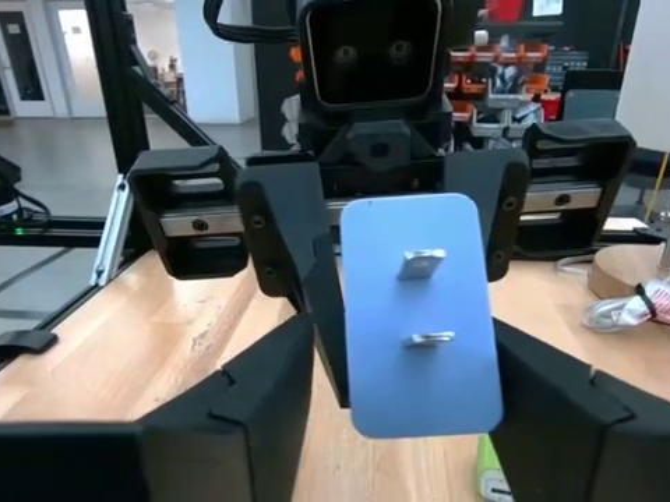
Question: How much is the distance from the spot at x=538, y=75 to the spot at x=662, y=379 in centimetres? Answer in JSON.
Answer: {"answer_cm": 190.8}

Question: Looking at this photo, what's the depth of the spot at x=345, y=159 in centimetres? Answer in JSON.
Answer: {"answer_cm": 17.3}

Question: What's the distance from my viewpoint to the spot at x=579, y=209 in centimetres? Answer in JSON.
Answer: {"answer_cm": 17.7}

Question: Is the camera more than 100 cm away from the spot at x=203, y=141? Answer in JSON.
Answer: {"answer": false}

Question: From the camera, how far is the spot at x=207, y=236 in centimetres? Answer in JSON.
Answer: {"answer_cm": 18.7}

